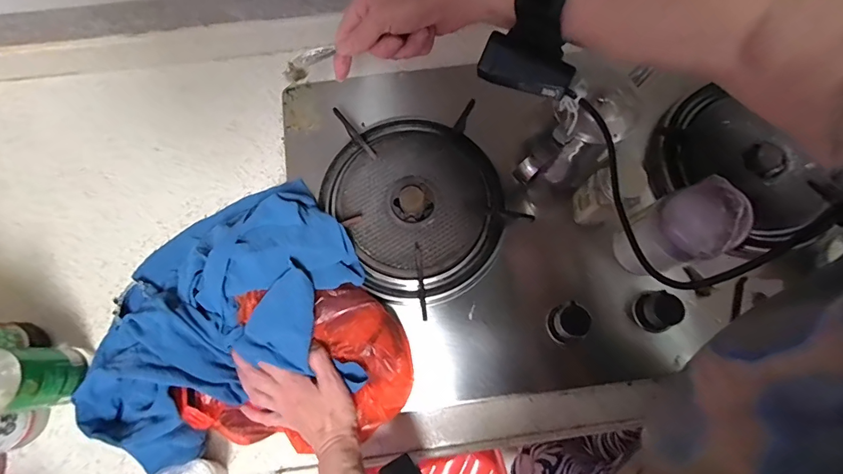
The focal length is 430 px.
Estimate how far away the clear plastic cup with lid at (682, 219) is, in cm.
43.4
